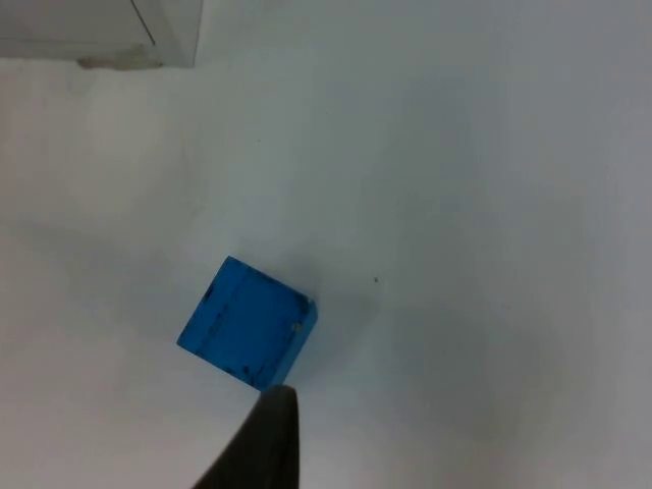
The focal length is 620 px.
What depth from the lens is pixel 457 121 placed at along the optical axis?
14.36 inches

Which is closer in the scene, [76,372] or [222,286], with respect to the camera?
[222,286]

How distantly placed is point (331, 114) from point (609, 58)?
0.167 meters

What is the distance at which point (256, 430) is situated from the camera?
99 mm

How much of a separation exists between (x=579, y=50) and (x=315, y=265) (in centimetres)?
20.3

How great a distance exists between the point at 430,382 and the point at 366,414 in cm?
3.8

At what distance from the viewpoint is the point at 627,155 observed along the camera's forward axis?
0.354 meters

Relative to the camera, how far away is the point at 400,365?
33.2 centimetres

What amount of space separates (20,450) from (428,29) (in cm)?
33.3

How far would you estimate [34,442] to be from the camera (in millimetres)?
332

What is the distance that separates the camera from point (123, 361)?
340 millimetres

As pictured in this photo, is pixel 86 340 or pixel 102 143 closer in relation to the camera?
pixel 86 340

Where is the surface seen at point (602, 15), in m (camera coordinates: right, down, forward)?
(0.167, -0.149, 0.377)

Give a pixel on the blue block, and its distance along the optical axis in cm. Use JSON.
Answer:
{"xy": [247, 322], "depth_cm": 29.2}

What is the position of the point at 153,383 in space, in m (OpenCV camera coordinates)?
(-0.093, 0.065, 0.336)

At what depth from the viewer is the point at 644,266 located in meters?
0.338

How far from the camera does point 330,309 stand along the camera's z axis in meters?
0.341

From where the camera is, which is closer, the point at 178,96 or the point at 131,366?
the point at 131,366
